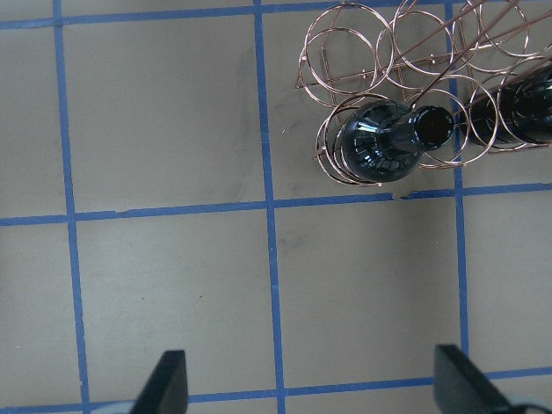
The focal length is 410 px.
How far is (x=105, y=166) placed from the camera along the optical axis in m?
0.50

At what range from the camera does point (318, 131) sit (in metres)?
0.46

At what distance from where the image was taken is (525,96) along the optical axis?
367mm

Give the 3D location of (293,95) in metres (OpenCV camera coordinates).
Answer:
(0.021, -0.137, 0.498)

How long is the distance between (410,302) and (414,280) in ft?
0.09

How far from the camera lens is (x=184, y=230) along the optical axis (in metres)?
0.50

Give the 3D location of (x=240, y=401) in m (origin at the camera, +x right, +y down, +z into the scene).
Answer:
(-0.045, 0.246, 0.515)

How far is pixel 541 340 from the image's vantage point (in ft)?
1.70

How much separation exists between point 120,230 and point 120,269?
0.05m

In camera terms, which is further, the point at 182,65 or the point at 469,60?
the point at 182,65

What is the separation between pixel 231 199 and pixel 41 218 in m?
0.23

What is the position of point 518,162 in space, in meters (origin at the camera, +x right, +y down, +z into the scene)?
(0.306, -0.057, 0.508)

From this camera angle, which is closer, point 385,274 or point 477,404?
point 477,404

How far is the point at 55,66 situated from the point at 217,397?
0.45 m

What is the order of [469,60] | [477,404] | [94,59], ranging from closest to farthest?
[477,404] → [469,60] → [94,59]

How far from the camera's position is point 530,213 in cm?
51.1

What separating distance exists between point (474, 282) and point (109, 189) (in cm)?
47.1

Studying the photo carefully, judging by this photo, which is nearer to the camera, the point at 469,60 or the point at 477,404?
the point at 477,404

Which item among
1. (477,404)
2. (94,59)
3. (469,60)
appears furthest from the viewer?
(94,59)

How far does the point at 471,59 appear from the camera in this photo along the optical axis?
45.2cm

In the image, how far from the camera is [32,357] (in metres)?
0.51

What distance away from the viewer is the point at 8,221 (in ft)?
1.64

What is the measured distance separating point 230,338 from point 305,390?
0.12 metres
